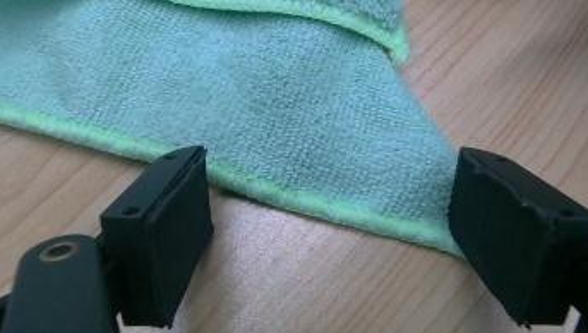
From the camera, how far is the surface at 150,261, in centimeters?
About 6.6cm
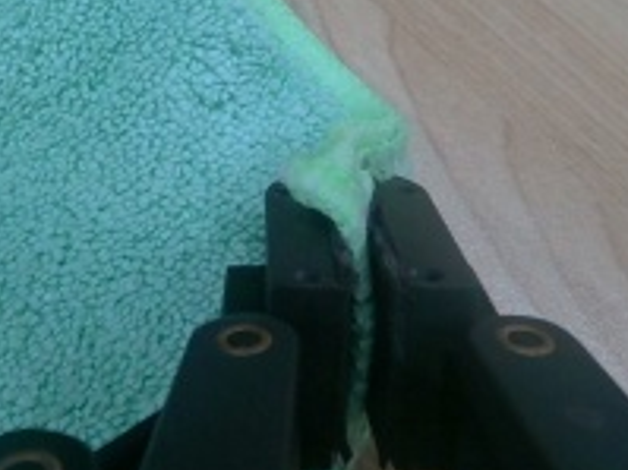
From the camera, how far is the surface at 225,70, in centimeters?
About 9.9cm
